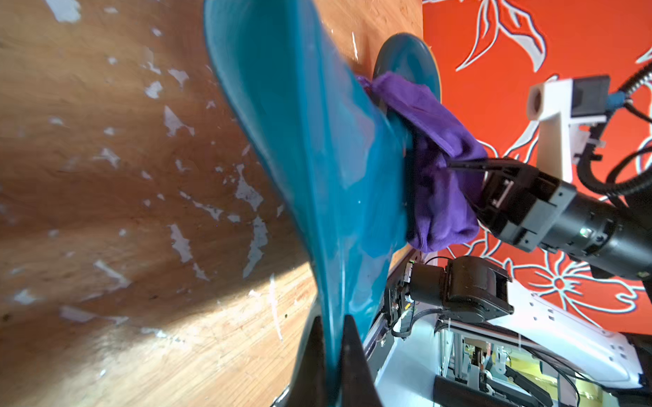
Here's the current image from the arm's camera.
In three-dimensional space, how far apart are the purple cloth at (439, 166) and the spot at (518, 115)? Use a full sentence.
As the crow flies, the purple cloth at (439, 166) to the spot at (518, 115) is 0.473 m.
Please report the distance between the lens and the purple cloth at (439, 166). Use a full sentence.
The range from the camera to the purple cloth at (439, 166) is 0.248 m.
the depth at the spot at (454, 351)? Use a full sentence.
Looking through the camera, the spot at (454, 351) is about 1.071 m away.
What's the z-distance of the spot at (277, 219) from the camera? Use a full sentence.
The spot at (277, 219) lies at roughly 0.181 m from the camera.
How long would a straight line from the spot at (375, 331) to the spot at (501, 236) be? Use a full sentence.
From the spot at (375, 331) to the spot at (501, 236) it is 0.200 m.
